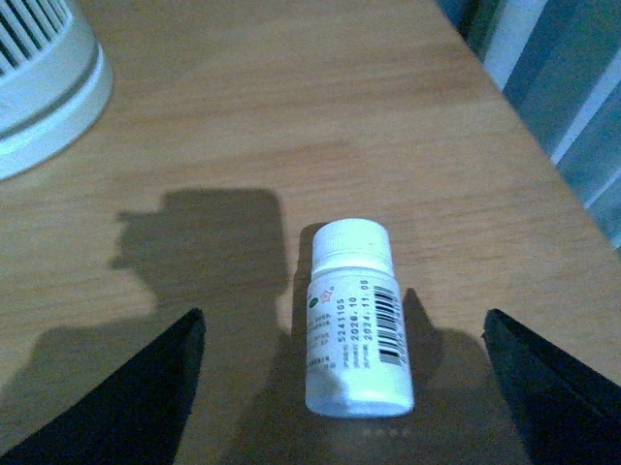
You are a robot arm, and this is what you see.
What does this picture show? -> A small white bottle with a barcode label lies on a brown wooden surface, with dark gripper fingers at the bottom and part of a pale, ribbed, rounded object at the upper left.
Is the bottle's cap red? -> No, the cap is white.
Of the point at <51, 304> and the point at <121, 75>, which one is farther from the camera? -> The point at <121, 75> lies farther out.
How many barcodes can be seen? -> Just one.
